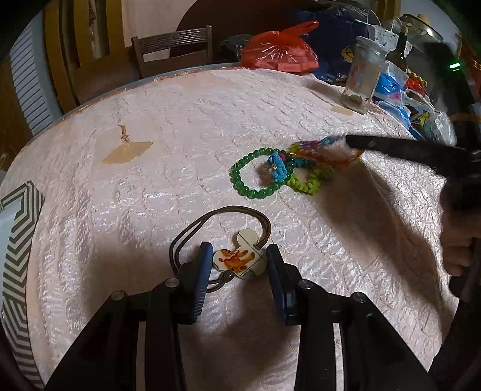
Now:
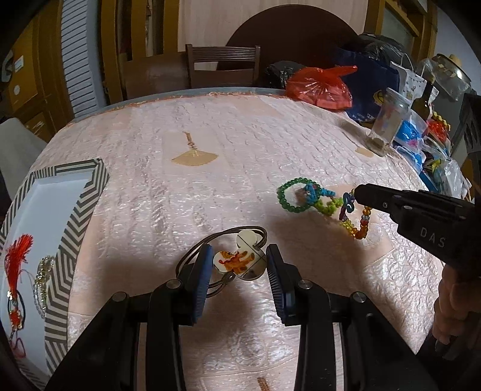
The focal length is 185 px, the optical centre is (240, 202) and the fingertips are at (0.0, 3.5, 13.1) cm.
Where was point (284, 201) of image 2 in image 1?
[240, 185]
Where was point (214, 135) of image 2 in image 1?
[152, 120]
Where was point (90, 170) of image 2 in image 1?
[21, 198]
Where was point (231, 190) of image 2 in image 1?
[166, 184]
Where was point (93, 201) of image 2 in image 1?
[28, 232]
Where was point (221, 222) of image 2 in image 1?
[151, 234]
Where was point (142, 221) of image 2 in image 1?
[68, 247]
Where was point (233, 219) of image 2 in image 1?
[167, 226]
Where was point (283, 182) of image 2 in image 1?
[238, 158]
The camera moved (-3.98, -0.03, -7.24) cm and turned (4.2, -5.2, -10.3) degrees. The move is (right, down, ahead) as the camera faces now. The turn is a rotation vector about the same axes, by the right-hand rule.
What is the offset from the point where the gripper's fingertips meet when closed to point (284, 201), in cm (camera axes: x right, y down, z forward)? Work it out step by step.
Same point in image 1: (240, 185)
Lens distortion: small
With the camera's turn undone = (240, 185) rotated by (-4.2, 5.2, 10.3) degrees = (259, 200)
Disparity in x = 259 - 284 = -25 px
Pixels from centre = 259 - 240 = 19 px
Depth = (focal length * move right - pixels from centre * move ahead) / disparity = (185 * (-3.98) - 19 * (-7.24)) / (-25) = (-736.3 - (-137.56)) / (-25) = -598.74 / (-25) = 23.9 cm
Right of the camera = (x - centre x) * depth / focal length = (284 - 240) * 23.9 / 185 = 5.7 cm
Down from the camera = (y - centre y) * depth / focal length = (201 - 202) * 23.9 / 185 = -0.1 cm
From the fingertips = (right, down, depth) - fingertips = (5.7, -0.1, 23.9) - (0.0, 3.5, 13.1) = (5.7, -3.6, 10.8) cm
Would the fingertips close on that exact spot? no
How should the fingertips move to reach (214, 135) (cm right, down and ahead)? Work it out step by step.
Same point in image 1: (152, 120)
Lens distortion: too large to triangulate
Depth: about 32.8 cm
Right of the camera: about -4.9 cm
Down from the camera: about -12.5 cm
From the fingertips = (right, down, depth) - fingertips = (-4.9, -12.5, 32.8) - (0.0, 3.5, 13.1) = (-4.9, -16.0, 19.7) cm
Would the fingertips close on that exact spot? no
